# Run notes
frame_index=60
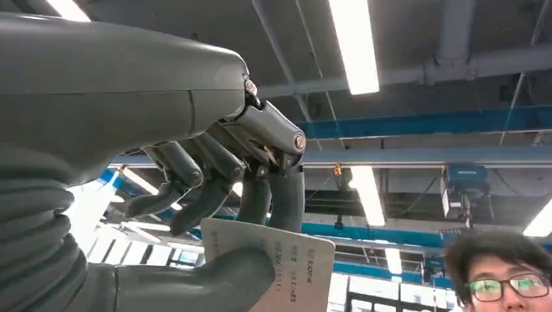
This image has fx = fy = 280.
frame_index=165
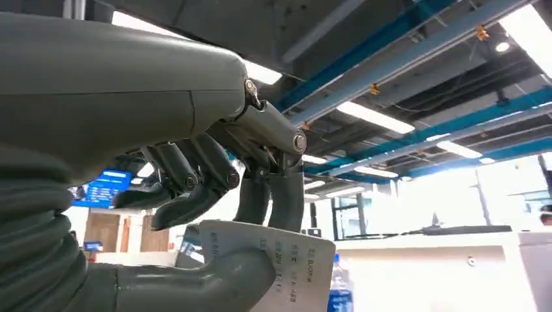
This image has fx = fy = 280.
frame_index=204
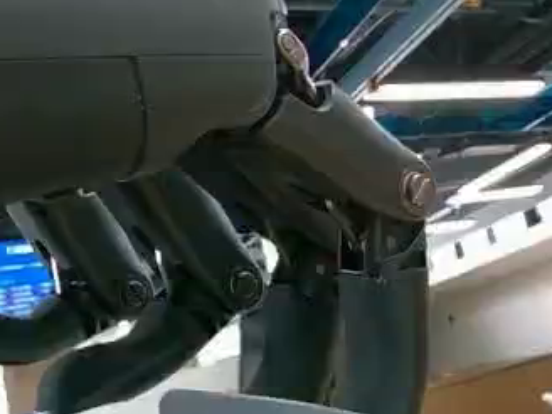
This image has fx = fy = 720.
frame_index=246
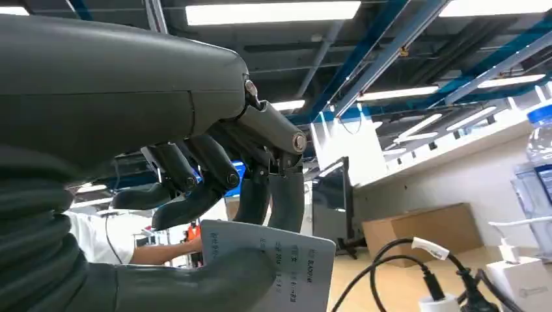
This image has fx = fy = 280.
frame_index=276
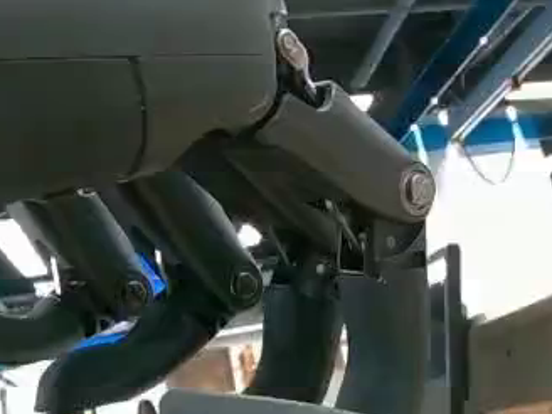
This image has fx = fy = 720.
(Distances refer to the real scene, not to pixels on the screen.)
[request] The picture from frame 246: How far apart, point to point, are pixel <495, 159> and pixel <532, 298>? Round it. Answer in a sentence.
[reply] Measured point to point, pixel <495, 159> and pixel <532, 298> are 0.5 meters apart.
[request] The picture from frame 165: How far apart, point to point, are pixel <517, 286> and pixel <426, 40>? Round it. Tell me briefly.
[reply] Pixel <517, 286> and pixel <426, 40> are 2.5 meters apart.
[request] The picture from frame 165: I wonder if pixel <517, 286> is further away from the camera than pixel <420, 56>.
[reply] no
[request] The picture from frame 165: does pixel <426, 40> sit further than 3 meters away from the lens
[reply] no
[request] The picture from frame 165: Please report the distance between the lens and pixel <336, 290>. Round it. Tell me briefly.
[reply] The camera sees pixel <336, 290> at a depth of 0.5 meters.
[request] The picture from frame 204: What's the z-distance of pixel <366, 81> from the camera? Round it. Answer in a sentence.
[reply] Seen from the camera, pixel <366, 81> lies at a depth of 4.3 meters.
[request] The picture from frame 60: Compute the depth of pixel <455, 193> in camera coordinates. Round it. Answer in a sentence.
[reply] From where the picture was taken, pixel <455, 193> is about 2.0 meters away.
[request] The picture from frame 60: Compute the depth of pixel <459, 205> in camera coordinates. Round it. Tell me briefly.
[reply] Pixel <459, 205> has a depth from the camera of 1.9 meters.
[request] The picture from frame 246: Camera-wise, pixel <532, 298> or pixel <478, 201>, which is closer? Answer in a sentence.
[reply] Weighing pixel <532, 298> against pixel <478, 201> for camera distance, the nearer is pixel <532, 298>.
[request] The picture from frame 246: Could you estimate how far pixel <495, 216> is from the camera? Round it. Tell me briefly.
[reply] The camera is separated from pixel <495, 216> by 0.7 meters.
